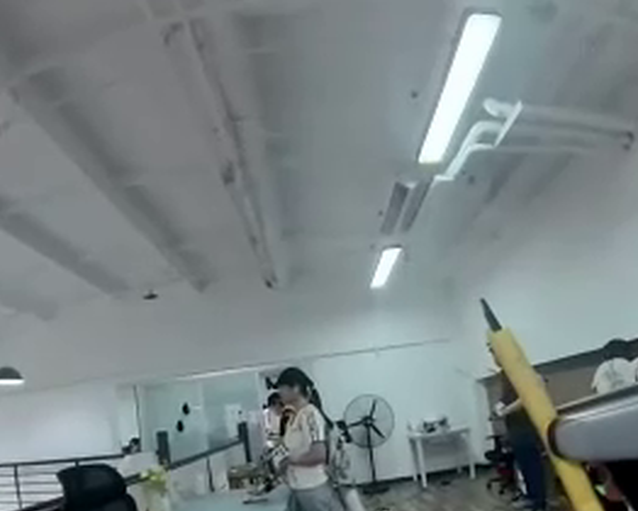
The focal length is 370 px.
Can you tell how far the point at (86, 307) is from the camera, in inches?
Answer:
Looks like 225.1 in.
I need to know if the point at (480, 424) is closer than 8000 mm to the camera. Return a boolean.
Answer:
True
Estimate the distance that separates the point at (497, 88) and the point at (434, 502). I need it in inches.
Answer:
approx 171.1 in
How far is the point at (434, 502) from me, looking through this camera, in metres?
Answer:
Around 3.654 m.
